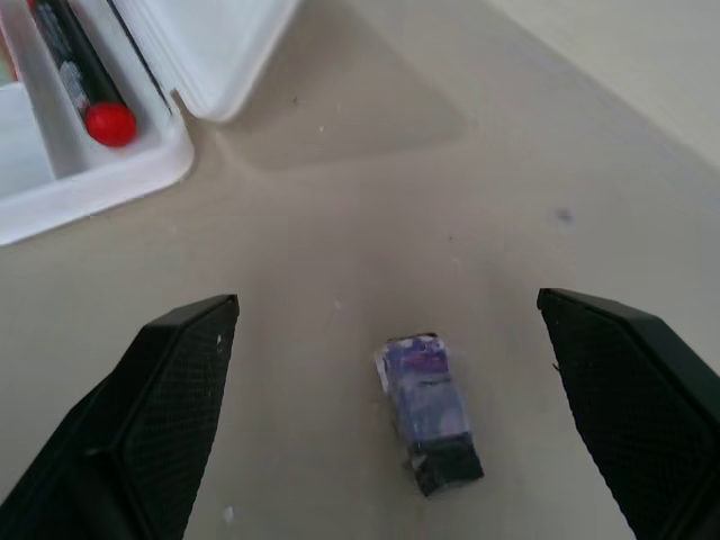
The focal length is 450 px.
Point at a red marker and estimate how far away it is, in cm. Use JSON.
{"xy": [110, 124], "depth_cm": 17.0}
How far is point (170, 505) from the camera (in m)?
0.07
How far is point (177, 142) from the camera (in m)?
0.18
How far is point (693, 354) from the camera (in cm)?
6.6
